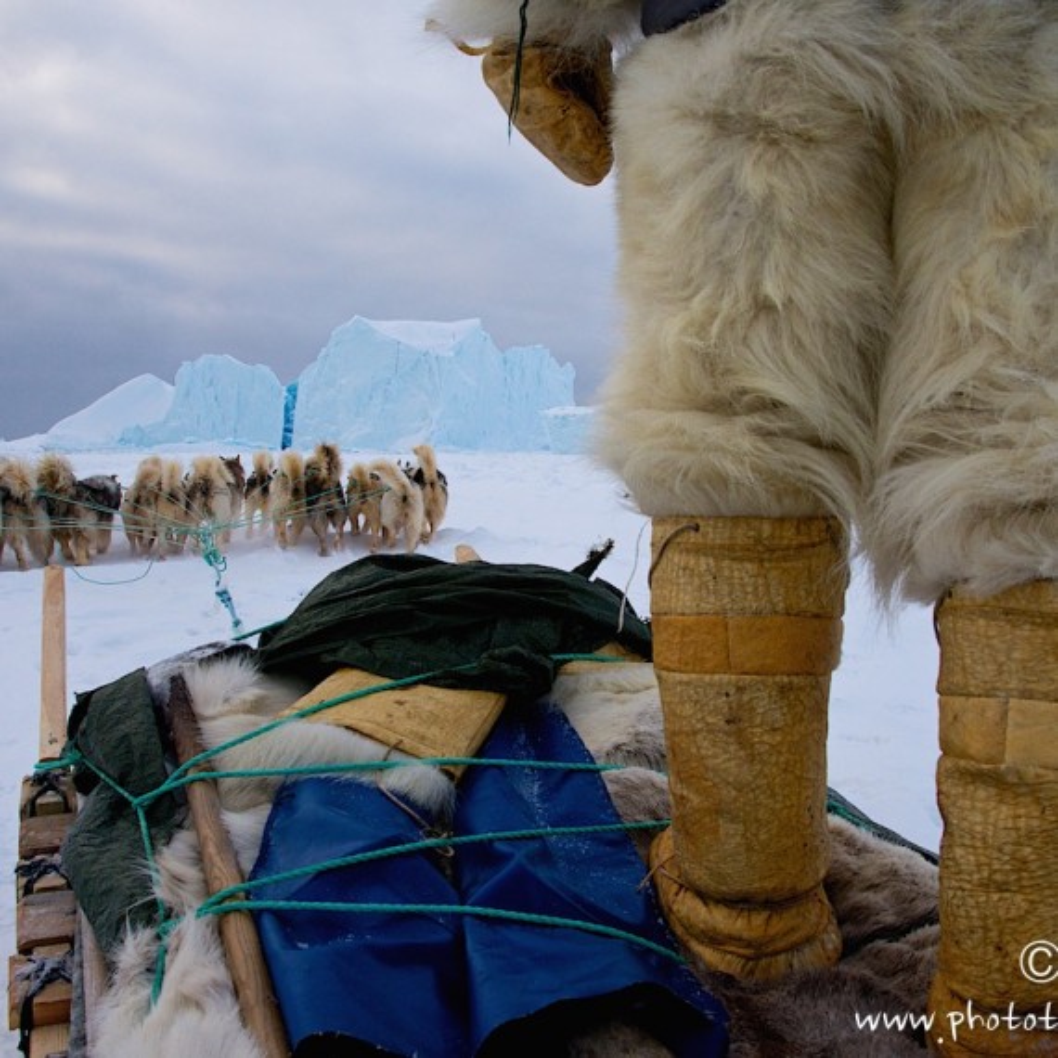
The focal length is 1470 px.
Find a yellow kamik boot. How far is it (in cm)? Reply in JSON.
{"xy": [748, 734], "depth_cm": 127.0}
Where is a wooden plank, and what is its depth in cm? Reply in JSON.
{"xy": [52, 665], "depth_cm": 229.2}
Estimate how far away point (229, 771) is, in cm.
155.6
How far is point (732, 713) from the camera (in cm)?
126.8
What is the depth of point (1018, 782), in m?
1.163
